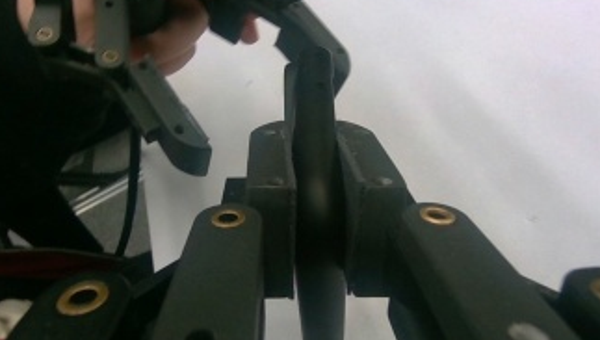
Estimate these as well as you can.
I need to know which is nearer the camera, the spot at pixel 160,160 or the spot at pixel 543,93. The spot at pixel 543,93
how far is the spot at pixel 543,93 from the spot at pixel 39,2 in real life 30.6cm
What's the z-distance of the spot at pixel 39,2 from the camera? 13.8cm
